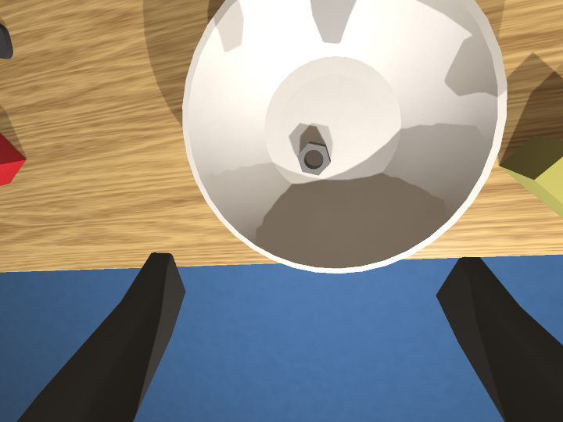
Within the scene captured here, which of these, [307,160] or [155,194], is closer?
[307,160]

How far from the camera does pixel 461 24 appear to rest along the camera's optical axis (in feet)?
0.346

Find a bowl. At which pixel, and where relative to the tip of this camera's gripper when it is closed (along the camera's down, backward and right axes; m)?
(356,98), offset (-0.080, -0.056, 0.029)

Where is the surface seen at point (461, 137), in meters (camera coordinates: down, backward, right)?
(-0.033, -0.126, 0.080)

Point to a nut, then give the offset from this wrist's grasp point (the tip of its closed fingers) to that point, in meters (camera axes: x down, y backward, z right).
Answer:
(313, 168), offset (-0.045, -0.067, 0.008)

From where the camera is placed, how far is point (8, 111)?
0.196 meters

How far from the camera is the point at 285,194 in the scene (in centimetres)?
16.9

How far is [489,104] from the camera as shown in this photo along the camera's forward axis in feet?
0.365

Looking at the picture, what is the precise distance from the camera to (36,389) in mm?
1963

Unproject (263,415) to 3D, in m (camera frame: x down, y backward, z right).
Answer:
(1.149, -1.596, -0.099)

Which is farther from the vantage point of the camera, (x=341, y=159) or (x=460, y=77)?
(x=341, y=159)

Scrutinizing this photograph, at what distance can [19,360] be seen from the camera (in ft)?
6.149

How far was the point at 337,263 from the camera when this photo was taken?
148 mm

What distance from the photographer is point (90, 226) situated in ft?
0.715

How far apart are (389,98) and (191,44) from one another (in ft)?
0.364

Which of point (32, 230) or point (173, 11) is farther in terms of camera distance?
point (32, 230)

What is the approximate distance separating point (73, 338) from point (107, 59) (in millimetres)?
2071

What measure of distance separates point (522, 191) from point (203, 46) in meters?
0.175

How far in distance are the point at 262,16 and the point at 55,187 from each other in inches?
7.66
